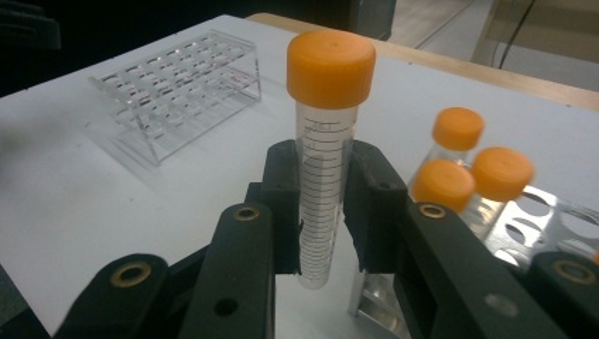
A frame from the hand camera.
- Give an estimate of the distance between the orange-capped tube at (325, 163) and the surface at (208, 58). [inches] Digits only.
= 11.3
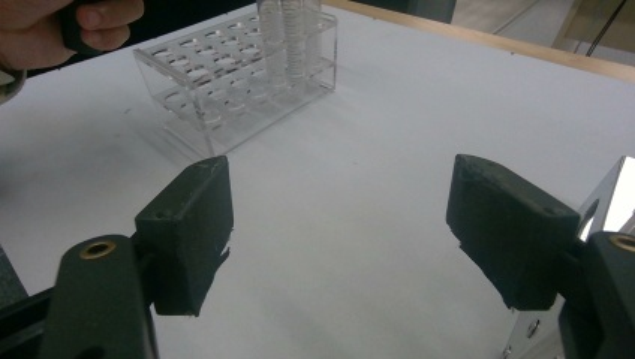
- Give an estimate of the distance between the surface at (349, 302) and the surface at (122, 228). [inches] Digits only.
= 6.3
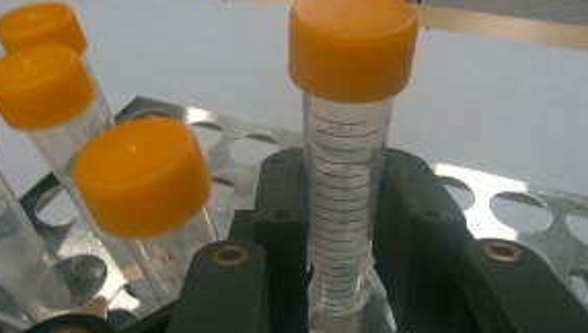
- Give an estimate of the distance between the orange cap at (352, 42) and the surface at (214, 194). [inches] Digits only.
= 3.7
